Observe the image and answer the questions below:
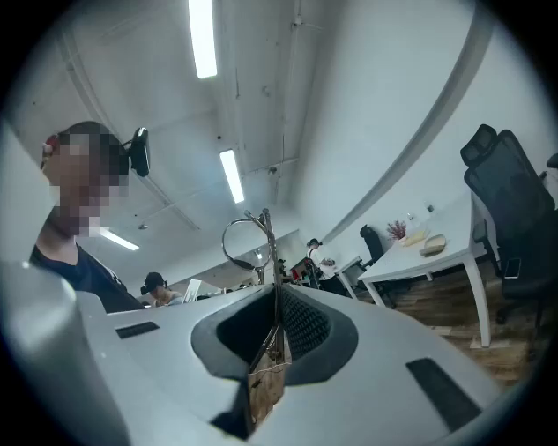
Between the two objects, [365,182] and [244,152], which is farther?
[244,152]

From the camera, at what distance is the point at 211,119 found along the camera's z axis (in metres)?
1.576

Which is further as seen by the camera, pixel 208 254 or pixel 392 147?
pixel 208 254

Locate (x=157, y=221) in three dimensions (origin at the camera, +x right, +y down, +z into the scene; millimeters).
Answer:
(-2823, -18, 2476)

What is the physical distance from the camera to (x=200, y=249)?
128.31 inches

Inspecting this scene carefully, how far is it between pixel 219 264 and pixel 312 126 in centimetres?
358.3

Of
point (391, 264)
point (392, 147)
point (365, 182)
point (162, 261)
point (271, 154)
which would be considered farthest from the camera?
point (162, 261)

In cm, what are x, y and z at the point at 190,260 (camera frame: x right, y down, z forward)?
(-232.9, 99.9, 310.7)

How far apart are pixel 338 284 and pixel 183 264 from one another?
3.712 m

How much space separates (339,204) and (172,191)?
3151 millimetres

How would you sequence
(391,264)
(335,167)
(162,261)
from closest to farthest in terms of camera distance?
(391,264)
(335,167)
(162,261)

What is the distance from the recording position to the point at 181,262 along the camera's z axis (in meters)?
3.057

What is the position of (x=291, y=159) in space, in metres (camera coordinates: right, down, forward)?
(0.249, -1.277, 2.541)

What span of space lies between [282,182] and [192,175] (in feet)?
6.445

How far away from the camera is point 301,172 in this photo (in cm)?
273.7

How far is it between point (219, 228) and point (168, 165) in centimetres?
208.4

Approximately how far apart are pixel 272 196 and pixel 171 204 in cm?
247.1

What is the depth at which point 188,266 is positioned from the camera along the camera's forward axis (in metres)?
3.038

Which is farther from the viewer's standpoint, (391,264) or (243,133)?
(243,133)

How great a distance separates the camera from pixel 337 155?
5.725ft

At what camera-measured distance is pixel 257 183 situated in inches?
117.32

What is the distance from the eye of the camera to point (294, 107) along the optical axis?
1659mm

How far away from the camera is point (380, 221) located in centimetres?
165.3
